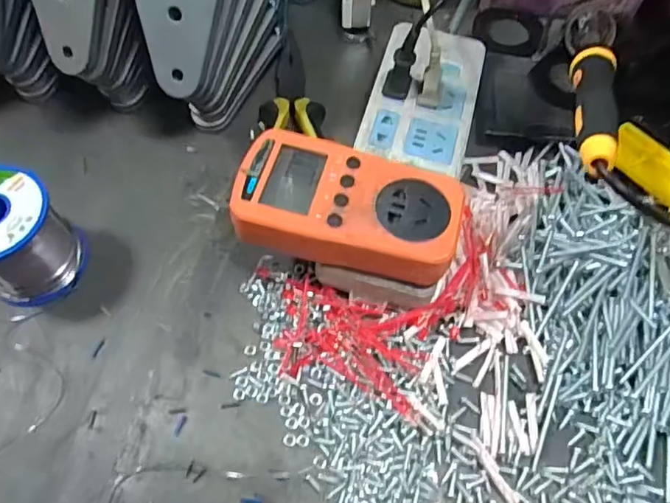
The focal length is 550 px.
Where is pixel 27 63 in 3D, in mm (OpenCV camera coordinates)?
(-233, -143, 418)

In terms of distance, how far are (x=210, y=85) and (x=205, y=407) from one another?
0.216 metres

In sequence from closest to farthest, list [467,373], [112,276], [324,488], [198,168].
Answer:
[324,488], [467,373], [112,276], [198,168]

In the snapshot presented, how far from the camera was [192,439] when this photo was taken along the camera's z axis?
0.319 metres

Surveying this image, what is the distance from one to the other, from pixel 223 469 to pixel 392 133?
24.1cm

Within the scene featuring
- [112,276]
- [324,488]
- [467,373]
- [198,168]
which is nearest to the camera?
[324,488]

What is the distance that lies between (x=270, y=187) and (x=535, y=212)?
188 millimetres

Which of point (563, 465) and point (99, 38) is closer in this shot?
point (563, 465)

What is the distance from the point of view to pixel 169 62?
36.0cm

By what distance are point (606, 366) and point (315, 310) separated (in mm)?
180

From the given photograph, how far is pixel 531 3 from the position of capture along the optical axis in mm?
459

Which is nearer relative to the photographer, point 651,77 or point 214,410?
point 214,410

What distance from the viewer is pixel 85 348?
347 millimetres

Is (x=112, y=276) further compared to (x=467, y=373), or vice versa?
(x=112, y=276)

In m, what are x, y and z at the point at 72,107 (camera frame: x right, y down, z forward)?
(-0.214, -0.118, 0.450)

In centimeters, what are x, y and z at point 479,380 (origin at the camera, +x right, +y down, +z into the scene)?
(8.8, 7.8, 33.1)

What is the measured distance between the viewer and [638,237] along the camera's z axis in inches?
13.90

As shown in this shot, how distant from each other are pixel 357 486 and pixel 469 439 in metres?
0.069

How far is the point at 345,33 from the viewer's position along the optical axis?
47.7cm

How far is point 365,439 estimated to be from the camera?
12.22 inches

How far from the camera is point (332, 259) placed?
31.0 centimetres

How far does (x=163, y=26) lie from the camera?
351mm

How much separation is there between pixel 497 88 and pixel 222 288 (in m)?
0.264
